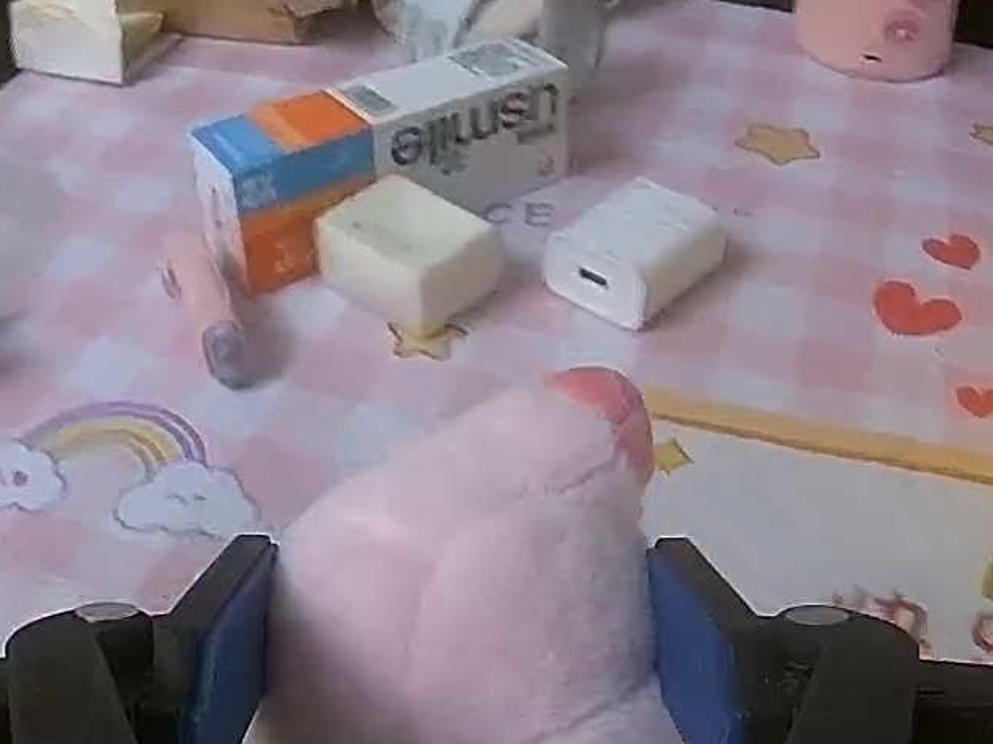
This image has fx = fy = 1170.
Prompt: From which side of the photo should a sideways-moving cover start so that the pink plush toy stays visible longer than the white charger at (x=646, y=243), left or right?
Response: right

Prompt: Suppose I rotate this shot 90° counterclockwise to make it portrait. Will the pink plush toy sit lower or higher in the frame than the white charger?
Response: lower

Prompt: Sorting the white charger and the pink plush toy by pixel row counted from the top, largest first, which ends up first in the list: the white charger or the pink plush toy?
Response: the pink plush toy

